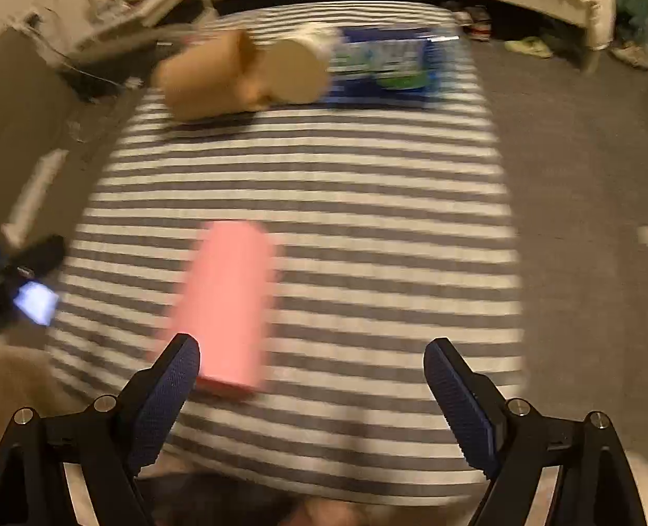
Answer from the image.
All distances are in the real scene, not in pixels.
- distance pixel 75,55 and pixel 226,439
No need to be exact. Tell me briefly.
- Close to 118 cm.
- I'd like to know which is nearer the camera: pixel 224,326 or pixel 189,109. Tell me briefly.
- Pixel 224,326 sits closer.
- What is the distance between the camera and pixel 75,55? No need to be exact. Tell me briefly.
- About 64 cm.
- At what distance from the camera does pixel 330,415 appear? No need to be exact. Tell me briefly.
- Roughly 18 cm from the viewpoint.
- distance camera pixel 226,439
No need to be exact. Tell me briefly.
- Somewhere near 18 cm.
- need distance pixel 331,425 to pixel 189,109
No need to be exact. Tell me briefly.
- roughly 29 cm
